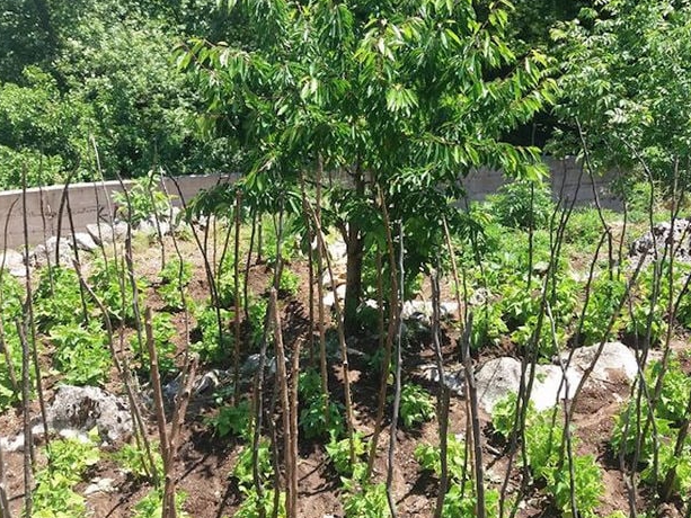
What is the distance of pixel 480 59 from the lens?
193 inches

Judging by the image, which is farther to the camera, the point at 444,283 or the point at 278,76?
the point at 444,283

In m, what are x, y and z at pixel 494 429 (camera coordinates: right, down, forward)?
(1.00, 1.15, 4.98)

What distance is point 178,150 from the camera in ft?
44.9

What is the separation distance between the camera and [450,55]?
5020 millimetres

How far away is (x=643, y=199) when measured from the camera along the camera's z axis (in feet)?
35.5

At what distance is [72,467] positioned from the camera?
4563 millimetres

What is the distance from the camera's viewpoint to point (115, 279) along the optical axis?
7138 millimetres

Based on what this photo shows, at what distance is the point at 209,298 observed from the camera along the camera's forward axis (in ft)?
23.6

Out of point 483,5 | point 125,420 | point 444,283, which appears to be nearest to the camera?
point 125,420

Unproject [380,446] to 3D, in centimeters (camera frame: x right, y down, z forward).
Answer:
(23, 122, 485)

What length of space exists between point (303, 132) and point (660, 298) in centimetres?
349

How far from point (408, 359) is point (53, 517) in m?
2.91

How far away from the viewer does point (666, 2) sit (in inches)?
403

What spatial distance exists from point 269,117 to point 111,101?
9.28 m

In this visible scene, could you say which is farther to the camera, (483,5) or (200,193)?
(483,5)

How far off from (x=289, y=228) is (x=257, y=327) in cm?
92

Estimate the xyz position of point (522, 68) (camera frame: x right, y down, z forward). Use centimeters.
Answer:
(123, -133, 516)

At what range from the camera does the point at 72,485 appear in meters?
4.62

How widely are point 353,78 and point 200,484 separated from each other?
2870 millimetres

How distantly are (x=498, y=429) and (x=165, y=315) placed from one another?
303 centimetres

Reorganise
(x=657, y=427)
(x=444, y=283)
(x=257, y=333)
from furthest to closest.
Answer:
(x=444, y=283) > (x=257, y=333) > (x=657, y=427)

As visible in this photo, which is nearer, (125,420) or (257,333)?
(125,420)
